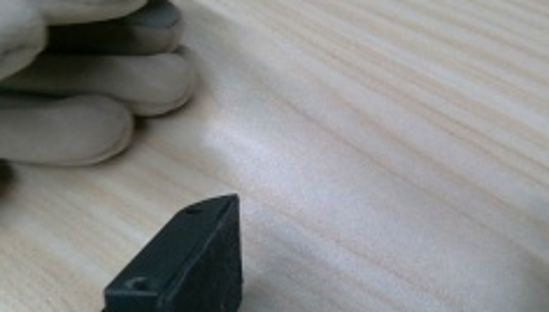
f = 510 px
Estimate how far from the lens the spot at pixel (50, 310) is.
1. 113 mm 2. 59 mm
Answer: 1
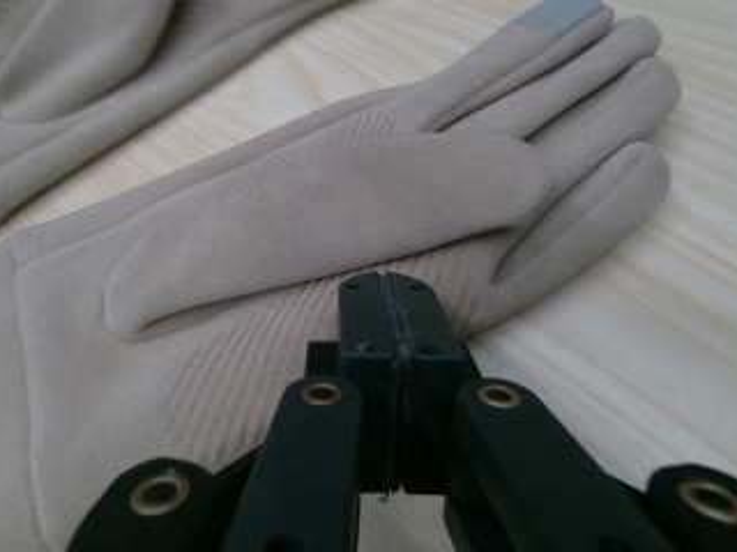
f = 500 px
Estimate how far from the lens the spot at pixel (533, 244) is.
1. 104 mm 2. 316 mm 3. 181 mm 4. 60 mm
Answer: 1
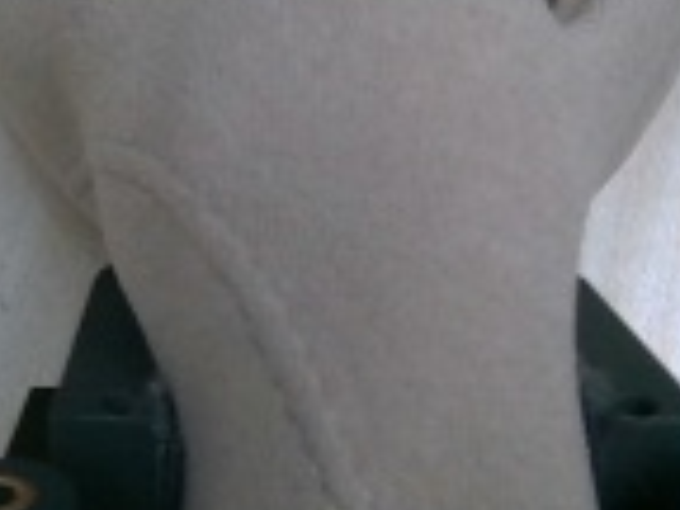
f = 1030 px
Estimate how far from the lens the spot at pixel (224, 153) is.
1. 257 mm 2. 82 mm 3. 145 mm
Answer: 2
